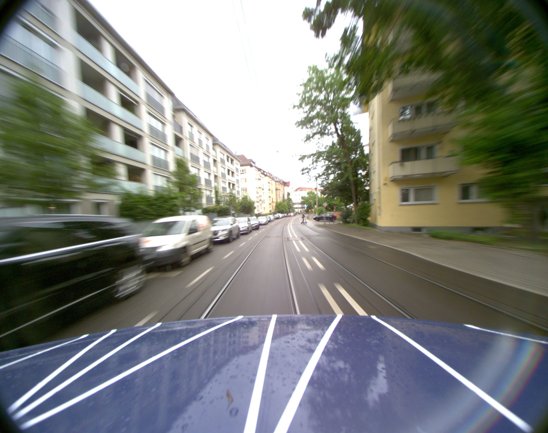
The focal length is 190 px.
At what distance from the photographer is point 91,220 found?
11733 millimetres

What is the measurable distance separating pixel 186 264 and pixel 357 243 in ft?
30.4

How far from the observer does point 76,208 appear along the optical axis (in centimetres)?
1107

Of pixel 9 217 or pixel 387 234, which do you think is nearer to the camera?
pixel 9 217

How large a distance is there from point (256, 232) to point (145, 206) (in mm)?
10808

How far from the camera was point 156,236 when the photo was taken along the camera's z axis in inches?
299

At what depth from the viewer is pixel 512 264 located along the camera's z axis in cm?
609

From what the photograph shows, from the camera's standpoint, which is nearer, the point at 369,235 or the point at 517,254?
the point at 517,254

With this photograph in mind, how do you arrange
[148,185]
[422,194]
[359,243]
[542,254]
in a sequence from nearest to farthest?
1. [542,254]
2. [359,243]
3. [422,194]
4. [148,185]

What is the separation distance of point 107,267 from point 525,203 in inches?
505

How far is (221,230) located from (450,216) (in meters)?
15.5

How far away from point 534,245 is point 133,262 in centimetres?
1289

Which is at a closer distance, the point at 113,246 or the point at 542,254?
the point at 113,246

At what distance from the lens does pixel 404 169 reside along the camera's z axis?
13.0 m

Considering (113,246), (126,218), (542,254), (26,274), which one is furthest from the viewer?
(126,218)

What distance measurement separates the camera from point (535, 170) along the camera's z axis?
6686mm

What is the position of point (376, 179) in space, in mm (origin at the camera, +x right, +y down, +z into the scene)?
(10046, -3863, 19056)

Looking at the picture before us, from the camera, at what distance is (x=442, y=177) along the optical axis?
1231 centimetres

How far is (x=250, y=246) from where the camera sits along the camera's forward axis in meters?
11.2

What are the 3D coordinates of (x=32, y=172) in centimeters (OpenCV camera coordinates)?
(-723, -137, 574)

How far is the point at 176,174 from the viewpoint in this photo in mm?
14851

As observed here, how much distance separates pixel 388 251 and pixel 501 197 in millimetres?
4488

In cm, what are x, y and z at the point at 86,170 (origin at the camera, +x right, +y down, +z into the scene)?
(-835, -211, 854)
